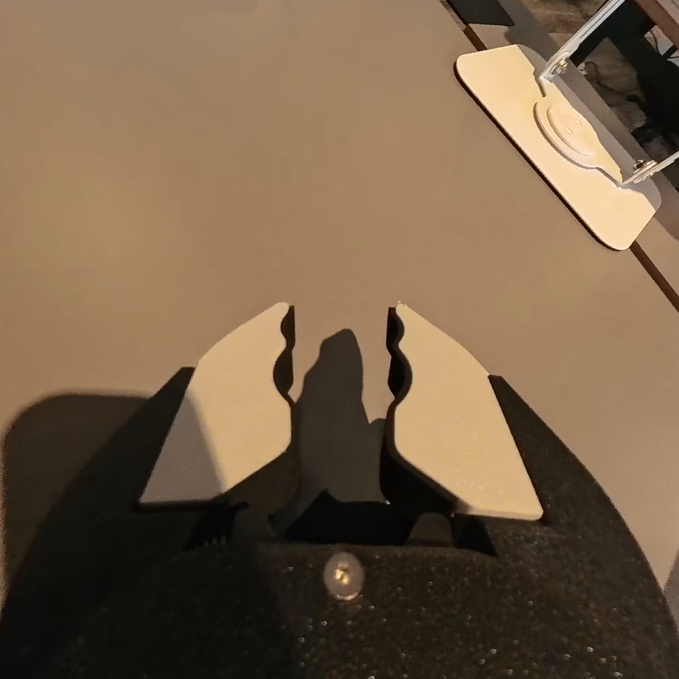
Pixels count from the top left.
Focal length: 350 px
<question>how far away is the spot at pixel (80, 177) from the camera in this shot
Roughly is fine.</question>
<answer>about 15 centimetres</answer>
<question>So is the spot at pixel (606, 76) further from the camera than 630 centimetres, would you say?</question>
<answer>no</answer>
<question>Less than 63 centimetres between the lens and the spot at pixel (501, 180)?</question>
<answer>yes</answer>
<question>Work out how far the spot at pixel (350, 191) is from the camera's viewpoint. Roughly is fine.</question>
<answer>about 21 centimetres</answer>
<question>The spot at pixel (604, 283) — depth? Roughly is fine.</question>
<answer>about 28 centimetres</answer>
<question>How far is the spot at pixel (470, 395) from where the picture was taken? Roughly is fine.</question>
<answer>about 9 centimetres</answer>
